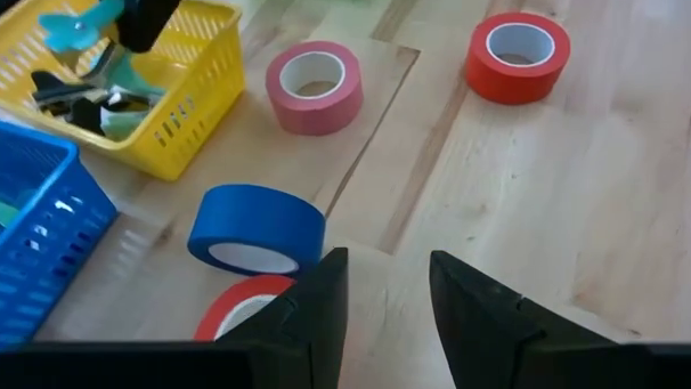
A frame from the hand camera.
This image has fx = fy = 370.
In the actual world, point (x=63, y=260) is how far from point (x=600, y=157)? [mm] About 308 mm
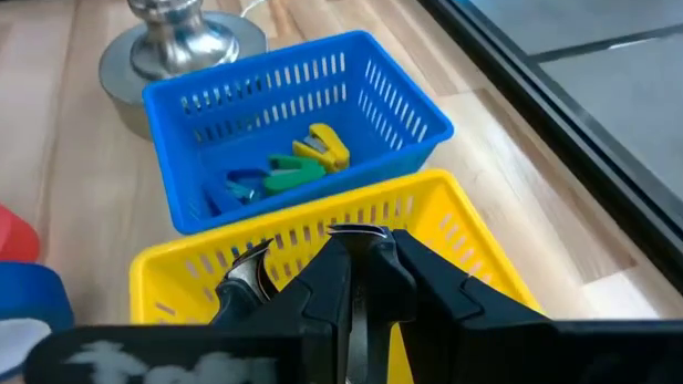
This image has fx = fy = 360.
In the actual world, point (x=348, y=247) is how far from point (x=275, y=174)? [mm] About 140 mm
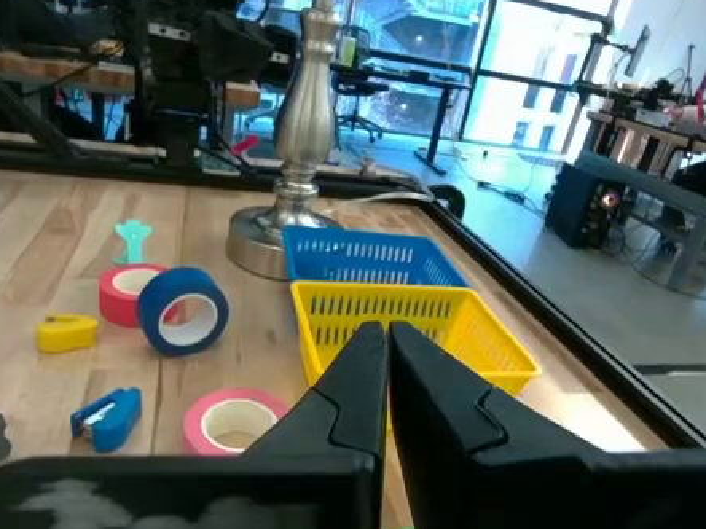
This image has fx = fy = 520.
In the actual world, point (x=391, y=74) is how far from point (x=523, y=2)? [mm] About 1244 mm
